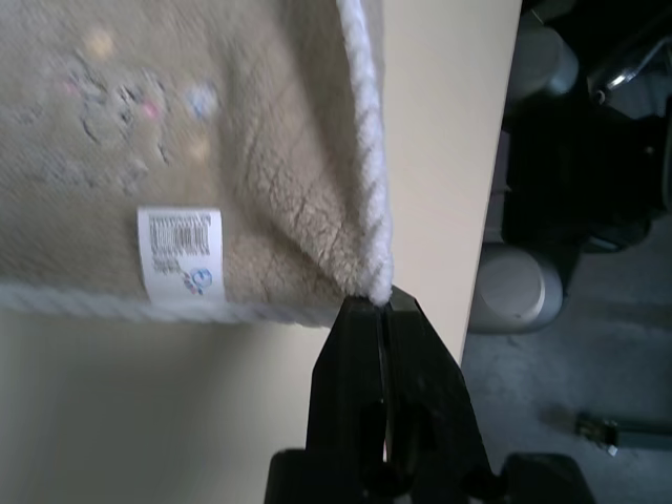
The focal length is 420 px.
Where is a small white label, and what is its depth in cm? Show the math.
Pixel: (181, 256)
Edge pixels: (178, 208), (183, 299)
Span in pixels = √((183 - 178)² + (299 - 208)²) = 91 px
Actual span ≈ 3.5 cm
Depth = focal length × actual span / span in pixels = 420 × 3.5 / 91 = 16.2 cm
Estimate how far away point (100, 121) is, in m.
0.16
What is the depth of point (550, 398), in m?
1.24
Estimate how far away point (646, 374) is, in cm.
141.0
